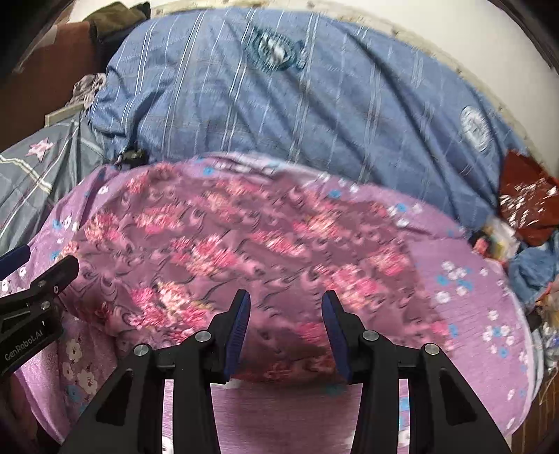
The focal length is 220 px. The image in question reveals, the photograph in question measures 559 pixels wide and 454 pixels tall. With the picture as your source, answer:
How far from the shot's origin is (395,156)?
378 millimetres

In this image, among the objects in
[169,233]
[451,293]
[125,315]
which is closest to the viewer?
[125,315]

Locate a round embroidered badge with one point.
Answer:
[275,48]

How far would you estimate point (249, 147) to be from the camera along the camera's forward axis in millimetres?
387

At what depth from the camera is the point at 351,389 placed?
14.6 centimetres

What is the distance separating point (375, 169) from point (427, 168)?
13.3 centimetres

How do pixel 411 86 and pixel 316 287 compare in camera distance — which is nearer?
pixel 316 287

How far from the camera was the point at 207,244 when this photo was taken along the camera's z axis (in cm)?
21.5

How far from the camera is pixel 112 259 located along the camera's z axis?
6.77 inches

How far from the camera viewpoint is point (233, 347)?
0.257 feet

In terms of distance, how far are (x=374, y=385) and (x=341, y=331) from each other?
0.032m

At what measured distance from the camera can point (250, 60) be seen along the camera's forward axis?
31.8cm

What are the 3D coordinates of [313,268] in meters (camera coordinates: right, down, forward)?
(0.030, 0.029, 0.213)

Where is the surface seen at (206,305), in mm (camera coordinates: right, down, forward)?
(-63, 54, 163)

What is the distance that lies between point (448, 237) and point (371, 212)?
0.671ft

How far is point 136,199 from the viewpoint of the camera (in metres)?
0.242

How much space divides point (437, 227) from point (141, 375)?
481 mm

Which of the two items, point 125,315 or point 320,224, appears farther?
point 320,224
